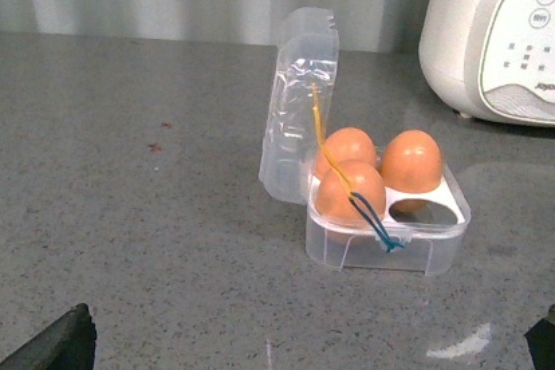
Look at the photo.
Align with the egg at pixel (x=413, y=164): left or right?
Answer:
Right
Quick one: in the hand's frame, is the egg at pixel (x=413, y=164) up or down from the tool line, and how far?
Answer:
Down: 76 millimeters
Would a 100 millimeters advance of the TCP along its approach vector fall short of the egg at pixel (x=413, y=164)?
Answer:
Yes
